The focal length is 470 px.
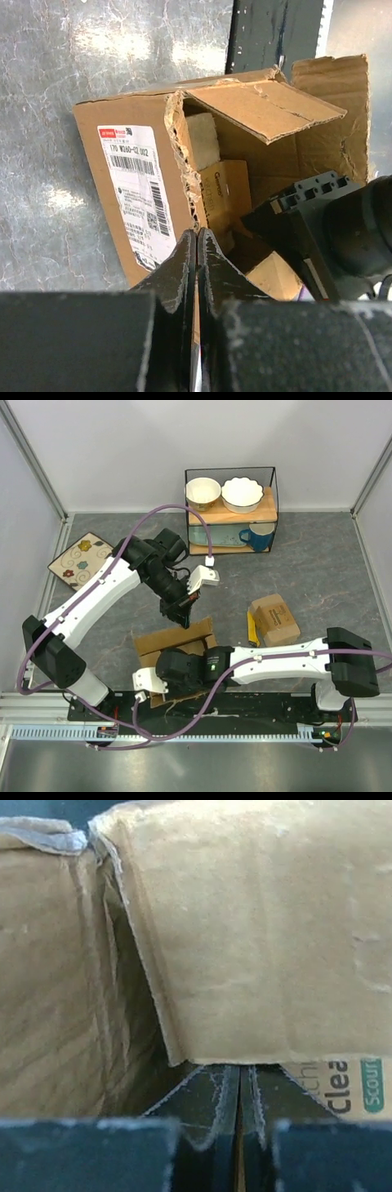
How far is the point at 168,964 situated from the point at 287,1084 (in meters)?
0.034

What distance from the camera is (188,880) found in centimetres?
8.5

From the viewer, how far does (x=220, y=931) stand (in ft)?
0.288

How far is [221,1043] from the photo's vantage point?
0.099m

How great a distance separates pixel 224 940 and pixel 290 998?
0.017 metres

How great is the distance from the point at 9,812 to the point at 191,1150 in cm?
19.4

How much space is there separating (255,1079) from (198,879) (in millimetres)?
43

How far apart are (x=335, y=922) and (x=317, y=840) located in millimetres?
15

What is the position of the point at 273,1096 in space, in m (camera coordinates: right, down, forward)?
(0.015, 0.019, 0.090)

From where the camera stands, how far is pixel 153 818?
0.268ft

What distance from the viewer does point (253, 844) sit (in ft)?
0.259

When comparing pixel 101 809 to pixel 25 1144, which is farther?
pixel 101 809

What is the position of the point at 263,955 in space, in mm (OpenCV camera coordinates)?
(13, -8, 88)

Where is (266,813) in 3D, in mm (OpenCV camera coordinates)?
(12, -30, 76)

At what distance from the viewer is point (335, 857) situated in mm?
77

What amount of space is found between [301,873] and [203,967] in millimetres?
26

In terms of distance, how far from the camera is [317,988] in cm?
8.9

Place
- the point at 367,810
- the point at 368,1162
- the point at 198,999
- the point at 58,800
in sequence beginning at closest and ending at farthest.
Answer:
the point at 368,1162 < the point at 367,810 < the point at 198,999 < the point at 58,800

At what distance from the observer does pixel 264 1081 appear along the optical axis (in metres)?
0.098

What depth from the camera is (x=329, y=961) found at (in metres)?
0.085

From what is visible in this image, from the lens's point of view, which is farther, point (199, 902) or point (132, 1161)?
point (199, 902)

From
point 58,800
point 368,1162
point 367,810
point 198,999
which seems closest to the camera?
point 368,1162

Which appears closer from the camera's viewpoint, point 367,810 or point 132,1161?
point 132,1161
